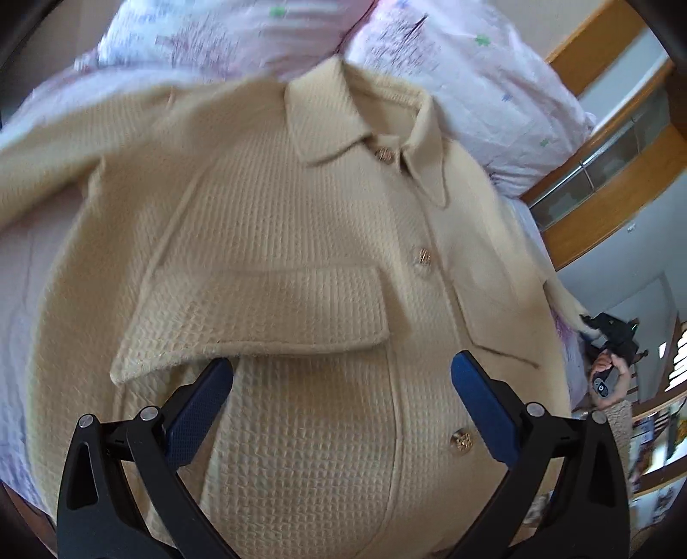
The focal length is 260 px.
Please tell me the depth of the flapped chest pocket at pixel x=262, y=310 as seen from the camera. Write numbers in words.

fifteen centimetres

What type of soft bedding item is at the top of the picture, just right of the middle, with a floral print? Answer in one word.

Pillow

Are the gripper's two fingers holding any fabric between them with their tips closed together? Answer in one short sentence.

No, the two fingers are wide apart.

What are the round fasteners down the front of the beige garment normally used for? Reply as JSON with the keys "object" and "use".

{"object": "buttons", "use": "fastening the front of the garment closed"}

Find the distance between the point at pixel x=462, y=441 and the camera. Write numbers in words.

sixteen centimetres

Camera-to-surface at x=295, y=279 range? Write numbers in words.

eighteen centimetres

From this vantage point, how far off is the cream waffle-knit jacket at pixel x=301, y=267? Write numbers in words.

eighteen centimetres

